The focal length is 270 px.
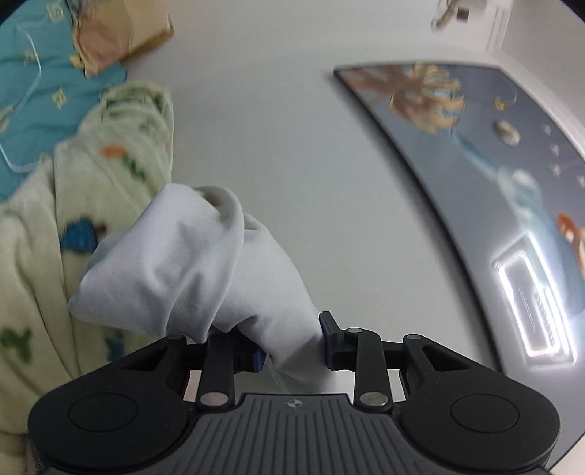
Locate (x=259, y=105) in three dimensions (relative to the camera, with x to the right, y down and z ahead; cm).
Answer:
(-11.8, -49.9, 80.3)

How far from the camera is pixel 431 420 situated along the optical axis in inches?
1.93

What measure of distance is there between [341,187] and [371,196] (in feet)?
0.25

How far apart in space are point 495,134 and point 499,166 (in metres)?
0.15

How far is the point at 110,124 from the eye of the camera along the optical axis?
0.32 metres

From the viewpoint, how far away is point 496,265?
0.51 m

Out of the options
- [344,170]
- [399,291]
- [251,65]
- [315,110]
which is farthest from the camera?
[251,65]

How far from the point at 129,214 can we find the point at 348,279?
0.41 m

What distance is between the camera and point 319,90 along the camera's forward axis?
0.81m

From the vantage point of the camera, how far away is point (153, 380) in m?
0.06

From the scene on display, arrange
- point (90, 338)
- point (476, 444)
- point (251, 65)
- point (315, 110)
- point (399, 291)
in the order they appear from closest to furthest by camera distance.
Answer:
point (476, 444)
point (90, 338)
point (399, 291)
point (315, 110)
point (251, 65)

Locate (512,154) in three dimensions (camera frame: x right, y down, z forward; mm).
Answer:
(696, -322, 620)

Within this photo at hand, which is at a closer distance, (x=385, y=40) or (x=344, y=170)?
(x=344, y=170)

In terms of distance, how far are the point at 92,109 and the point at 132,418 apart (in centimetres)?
63.1

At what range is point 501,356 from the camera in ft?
1.45

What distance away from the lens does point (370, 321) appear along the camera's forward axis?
1.646 ft

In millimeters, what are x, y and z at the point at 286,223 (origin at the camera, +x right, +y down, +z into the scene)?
(-20, -71, 605)

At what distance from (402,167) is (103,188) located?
0.65 meters

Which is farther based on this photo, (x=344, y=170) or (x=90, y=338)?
(x=344, y=170)

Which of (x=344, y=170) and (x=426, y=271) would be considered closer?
(x=426, y=271)

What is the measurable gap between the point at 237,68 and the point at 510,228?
1151 mm

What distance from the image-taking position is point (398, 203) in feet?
1.98

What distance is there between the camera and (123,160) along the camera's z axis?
28.1cm
